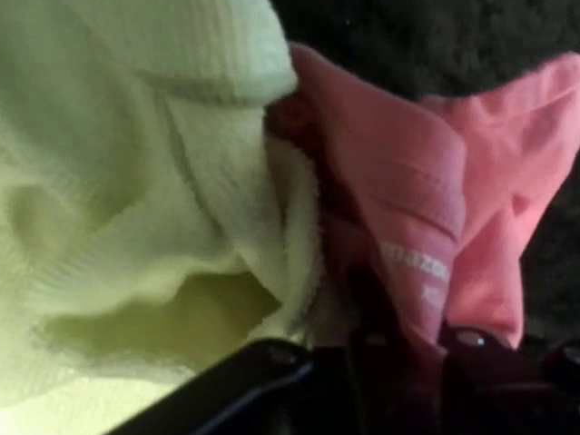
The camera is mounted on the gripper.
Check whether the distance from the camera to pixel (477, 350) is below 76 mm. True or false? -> False
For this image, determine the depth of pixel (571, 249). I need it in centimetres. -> Estimated at 48.4 cm.
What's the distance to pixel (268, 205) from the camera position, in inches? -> It's roughly 5.9 in from the lens.
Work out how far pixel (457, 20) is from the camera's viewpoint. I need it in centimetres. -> I'd say 33.3 cm.
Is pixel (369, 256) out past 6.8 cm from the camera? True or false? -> True
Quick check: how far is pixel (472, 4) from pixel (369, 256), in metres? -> About 0.229 m.
